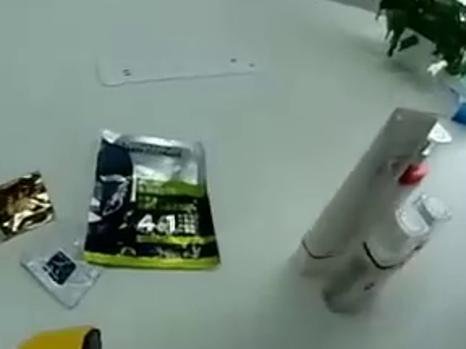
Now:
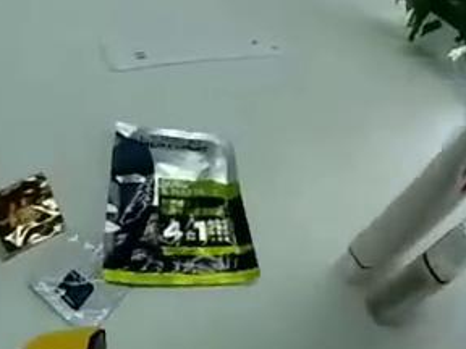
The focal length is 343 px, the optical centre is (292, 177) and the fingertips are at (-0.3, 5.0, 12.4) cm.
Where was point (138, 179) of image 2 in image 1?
[119, 179]
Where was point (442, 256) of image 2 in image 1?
[380, 243]
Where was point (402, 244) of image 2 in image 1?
[346, 234]
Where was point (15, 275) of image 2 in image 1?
[10, 255]
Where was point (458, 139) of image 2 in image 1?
[382, 132]
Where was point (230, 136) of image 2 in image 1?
[204, 143]
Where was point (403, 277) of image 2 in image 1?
[348, 264]
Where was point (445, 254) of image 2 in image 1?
[382, 241]
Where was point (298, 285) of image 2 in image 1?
[256, 272]
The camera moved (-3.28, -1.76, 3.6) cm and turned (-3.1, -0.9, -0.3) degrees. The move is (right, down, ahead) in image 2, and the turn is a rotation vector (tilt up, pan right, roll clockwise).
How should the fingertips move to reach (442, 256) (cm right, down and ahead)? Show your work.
In image 1: (380, 243)
Lens distortion: too large to triangulate
Depth by eye ≈ 21.1 cm
Right of the camera ≈ 10.1 cm
Down from the camera ≈ 5.3 cm
From the fingertips = (right, down, depth) - fingertips = (10.1, 5.3, 21.1) - (-0.3, 5.0, 12.4) = (10.4, 0.3, 8.7) cm
Would closing now pinch that exact spot? no
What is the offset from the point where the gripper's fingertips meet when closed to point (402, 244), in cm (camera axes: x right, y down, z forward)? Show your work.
In image 1: (346, 234)
Lens distortion: too large to triangulate
Depth by eye ≈ 24.2 cm
Right of the camera ≈ 8.1 cm
Down from the camera ≈ 5.0 cm
From the fingertips = (right, down, depth) - fingertips = (8.1, 5.0, 24.2) - (-0.3, 5.0, 12.4) = (8.4, 0.0, 11.8) cm
Would closing now pinch that exact spot? no
